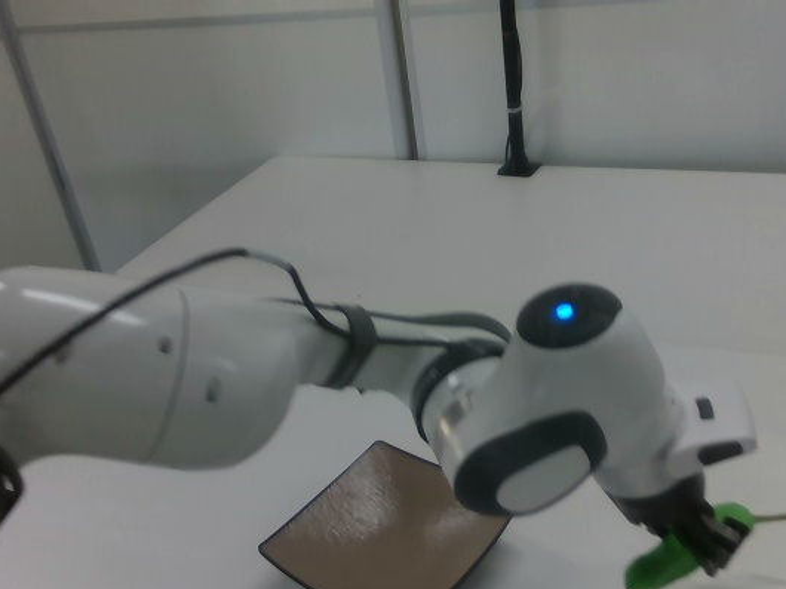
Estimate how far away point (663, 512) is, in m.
0.716
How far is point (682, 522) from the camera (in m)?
0.749
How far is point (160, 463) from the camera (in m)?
0.518
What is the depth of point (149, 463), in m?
0.518
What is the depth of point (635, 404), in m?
0.620
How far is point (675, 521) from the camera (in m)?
0.726
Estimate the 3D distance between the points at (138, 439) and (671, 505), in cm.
42.2
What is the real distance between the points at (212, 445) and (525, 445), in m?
0.213
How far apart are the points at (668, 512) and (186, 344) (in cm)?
41.9
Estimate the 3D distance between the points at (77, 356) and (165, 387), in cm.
4.8
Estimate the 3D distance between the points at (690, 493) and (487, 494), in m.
0.194
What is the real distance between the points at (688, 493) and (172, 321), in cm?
43.3
